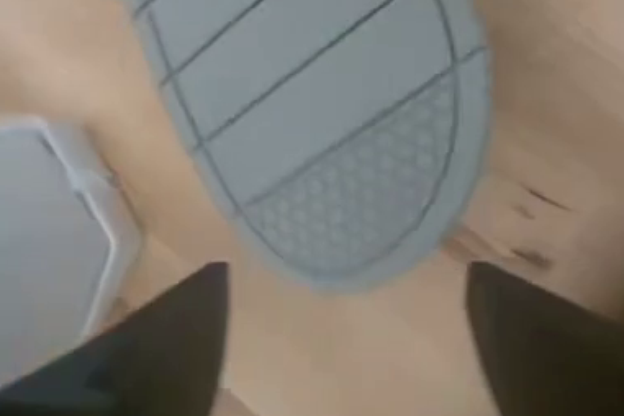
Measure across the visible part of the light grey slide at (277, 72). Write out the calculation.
Physical size ≈ 9.9 cm
Opposite edges: (171, 111), (470, 2)
Apparent size = √((470 − 171)² + (111 − 2)²) = 318 px
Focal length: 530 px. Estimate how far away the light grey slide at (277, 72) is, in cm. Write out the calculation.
Depth = focal length × physical size / apparent size = 530 × 9.9 / 318 = 16.5 cm
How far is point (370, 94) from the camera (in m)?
0.154
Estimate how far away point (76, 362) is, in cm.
6.4
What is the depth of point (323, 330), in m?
0.243
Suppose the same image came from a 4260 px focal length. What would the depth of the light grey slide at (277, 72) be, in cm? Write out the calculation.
Depth = focal length × physical size / apparent size = 4260 × 9.9 / 318 = 132.6 cm
